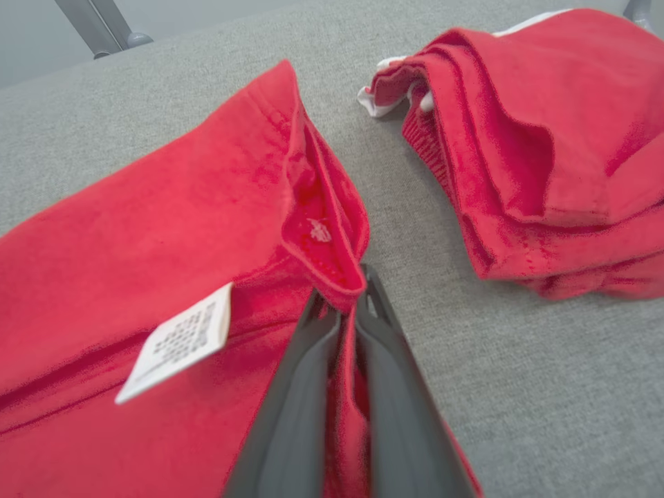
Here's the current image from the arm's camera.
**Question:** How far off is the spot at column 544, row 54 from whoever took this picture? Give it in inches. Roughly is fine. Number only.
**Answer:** 5

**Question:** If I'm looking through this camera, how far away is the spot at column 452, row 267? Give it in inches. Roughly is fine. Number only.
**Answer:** 6

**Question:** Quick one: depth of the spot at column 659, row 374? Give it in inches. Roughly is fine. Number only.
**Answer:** 5

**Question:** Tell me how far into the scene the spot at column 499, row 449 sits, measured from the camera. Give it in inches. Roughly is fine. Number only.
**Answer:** 4

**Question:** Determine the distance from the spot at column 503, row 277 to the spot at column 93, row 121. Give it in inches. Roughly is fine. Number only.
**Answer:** 10

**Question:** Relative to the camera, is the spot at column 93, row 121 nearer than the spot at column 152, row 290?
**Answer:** no

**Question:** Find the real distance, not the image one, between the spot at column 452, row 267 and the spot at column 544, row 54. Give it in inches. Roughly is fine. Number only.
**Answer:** 3

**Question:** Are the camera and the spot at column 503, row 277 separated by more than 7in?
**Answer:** no

